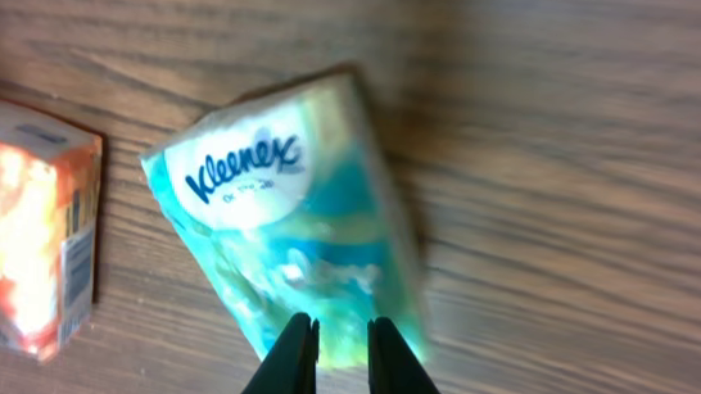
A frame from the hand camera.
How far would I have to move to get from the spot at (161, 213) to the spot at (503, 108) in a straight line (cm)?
10.8 cm
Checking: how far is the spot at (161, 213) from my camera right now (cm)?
13.5 cm
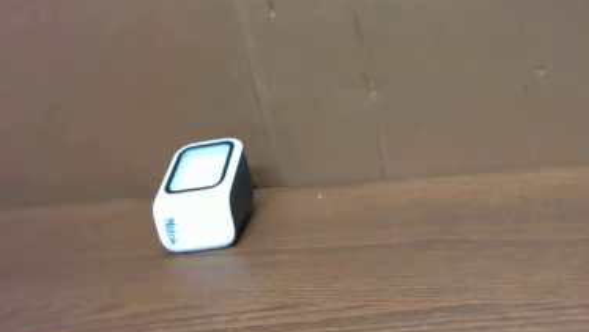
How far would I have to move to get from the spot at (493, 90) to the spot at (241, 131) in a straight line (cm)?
33.0 cm
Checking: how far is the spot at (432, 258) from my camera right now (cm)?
45.2 cm
